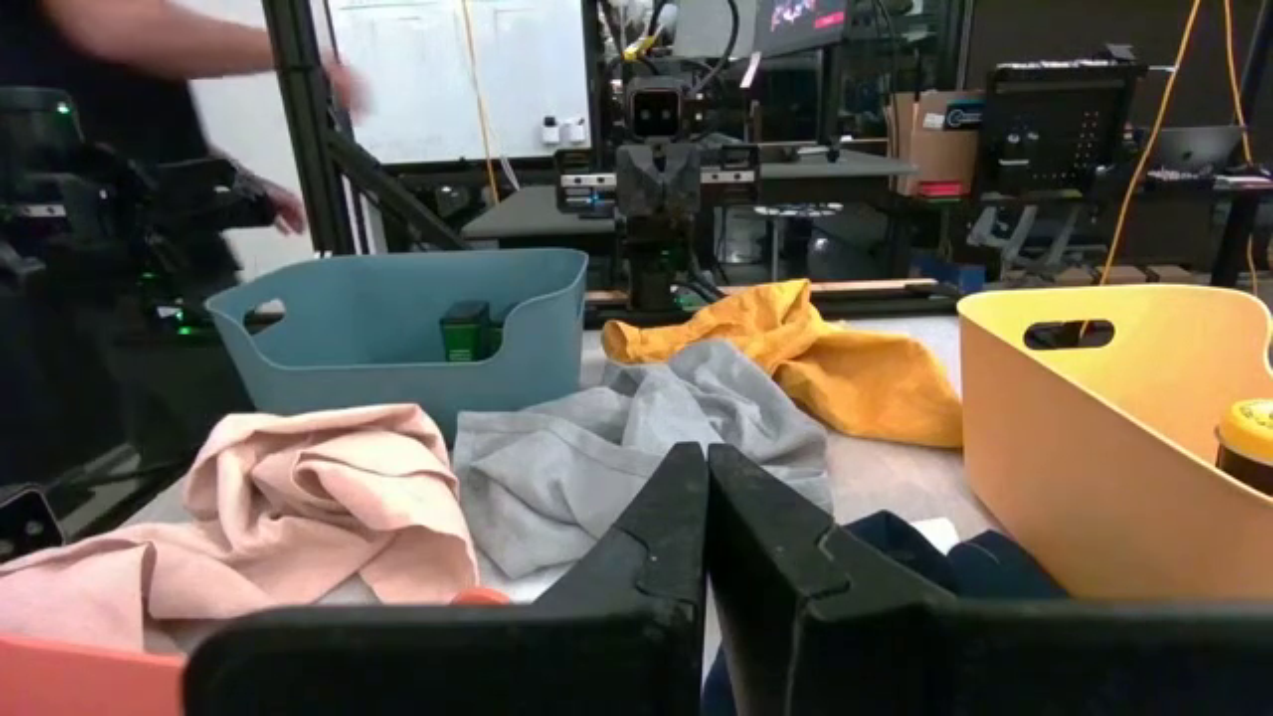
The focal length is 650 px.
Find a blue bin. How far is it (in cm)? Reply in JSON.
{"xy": [351, 351], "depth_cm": 61.2}
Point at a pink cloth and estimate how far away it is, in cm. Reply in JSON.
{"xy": [321, 488], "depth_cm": 35.1}
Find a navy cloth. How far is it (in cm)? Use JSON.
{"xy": [987, 569], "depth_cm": 32.4}
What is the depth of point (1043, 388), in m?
0.31
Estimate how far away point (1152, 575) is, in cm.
24.8
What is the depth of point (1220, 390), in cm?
39.5
